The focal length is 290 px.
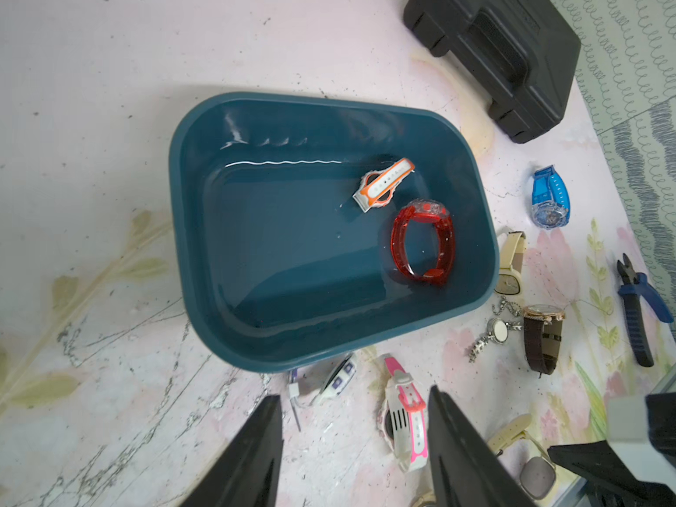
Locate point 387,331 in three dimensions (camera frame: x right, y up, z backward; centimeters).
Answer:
(3.4, -4.8, -19.7)

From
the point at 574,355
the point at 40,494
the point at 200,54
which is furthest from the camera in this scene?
the point at 574,355

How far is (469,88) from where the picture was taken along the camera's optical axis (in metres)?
0.382

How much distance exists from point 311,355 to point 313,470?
109 millimetres

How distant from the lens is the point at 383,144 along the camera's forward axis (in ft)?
0.926

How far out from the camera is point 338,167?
27.8cm

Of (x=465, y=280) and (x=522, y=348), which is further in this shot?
(x=522, y=348)

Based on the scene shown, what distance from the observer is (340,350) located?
18.3 centimetres

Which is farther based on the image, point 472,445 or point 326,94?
point 326,94

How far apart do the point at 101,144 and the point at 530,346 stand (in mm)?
428

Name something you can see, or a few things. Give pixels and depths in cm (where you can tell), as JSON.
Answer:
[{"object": "red watch", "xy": [421, 242], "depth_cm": 29.9}, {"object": "orange-and-white watch", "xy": [385, 181], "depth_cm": 25.4}, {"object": "pink-and-white watch", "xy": [403, 417]}]

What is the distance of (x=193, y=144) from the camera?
191 mm

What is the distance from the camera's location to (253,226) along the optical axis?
24.0 centimetres

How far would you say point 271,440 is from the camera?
87 mm

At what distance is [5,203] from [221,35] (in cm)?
19.6

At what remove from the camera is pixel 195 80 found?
0.811 feet

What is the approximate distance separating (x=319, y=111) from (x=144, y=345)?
19.3cm

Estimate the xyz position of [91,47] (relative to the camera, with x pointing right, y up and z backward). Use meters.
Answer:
(-0.180, 0.141, -0.223)
